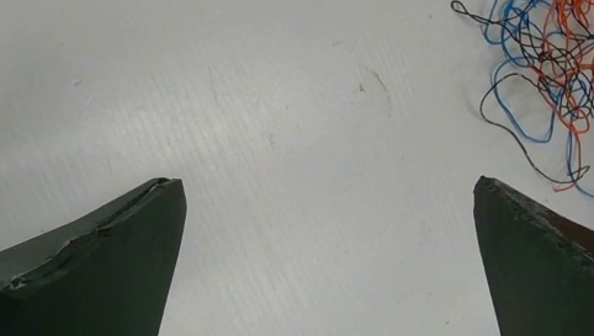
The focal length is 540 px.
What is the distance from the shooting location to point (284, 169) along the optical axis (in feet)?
1.160

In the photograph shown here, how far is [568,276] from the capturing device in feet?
0.290

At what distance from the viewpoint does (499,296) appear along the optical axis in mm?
126

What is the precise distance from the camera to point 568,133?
0.459m

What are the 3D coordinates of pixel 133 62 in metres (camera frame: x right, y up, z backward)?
(-0.095, 0.062, -0.315)

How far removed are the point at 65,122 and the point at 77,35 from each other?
0.049 m

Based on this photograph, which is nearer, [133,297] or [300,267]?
[133,297]

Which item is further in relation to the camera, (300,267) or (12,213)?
(300,267)

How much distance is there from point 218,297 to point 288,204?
0.235 ft

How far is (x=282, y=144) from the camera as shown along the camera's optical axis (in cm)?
35.2

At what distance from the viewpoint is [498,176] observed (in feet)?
1.400

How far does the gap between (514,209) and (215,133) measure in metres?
0.242

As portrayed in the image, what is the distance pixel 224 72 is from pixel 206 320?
15.3cm

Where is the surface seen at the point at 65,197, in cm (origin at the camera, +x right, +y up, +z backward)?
(-12.6, -1.6, -30.4)

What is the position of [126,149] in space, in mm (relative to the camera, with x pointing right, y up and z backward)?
(-98, 11, -315)

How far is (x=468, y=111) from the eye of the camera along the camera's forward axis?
0.413 m

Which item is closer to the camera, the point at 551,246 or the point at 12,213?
the point at 551,246

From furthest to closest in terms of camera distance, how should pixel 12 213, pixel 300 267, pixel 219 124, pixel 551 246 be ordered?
pixel 300 267
pixel 219 124
pixel 12 213
pixel 551 246

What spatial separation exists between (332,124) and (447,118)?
10.0 cm

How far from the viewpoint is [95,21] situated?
0.306 metres

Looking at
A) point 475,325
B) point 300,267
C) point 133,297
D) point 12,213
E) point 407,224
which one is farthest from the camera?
point 475,325

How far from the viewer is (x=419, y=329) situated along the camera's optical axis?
39.9cm

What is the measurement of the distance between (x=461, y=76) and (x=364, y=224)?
14.2cm
